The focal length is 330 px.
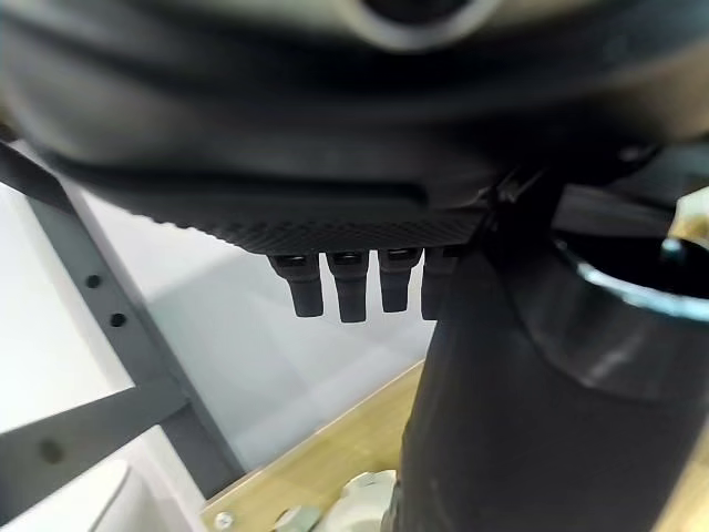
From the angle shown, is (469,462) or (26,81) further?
(469,462)

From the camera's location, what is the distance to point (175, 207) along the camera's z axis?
0.198 feet

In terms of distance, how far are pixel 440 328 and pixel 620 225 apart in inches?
1.49

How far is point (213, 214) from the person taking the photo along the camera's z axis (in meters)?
0.06

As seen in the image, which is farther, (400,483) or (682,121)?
(400,483)

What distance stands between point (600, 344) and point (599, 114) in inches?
1.32

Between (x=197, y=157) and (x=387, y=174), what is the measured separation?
0.099ft

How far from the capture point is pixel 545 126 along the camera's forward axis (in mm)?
49

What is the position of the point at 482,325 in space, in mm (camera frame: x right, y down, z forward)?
(21, 9, 62)

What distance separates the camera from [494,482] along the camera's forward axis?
6.5cm

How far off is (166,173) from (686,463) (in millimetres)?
104

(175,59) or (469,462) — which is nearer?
(175,59)

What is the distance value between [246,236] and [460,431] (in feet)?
0.20

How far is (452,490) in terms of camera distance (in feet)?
0.24

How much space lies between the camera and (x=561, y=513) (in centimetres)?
6.2

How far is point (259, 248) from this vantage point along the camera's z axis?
0.09 meters

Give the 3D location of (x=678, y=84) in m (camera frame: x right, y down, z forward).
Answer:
(0.041, -0.026, 0.044)

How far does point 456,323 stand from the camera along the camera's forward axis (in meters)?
0.07

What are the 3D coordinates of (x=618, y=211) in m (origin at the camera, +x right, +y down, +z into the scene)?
(0.039, -0.011, 0.053)

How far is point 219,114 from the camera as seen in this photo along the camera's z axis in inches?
1.87
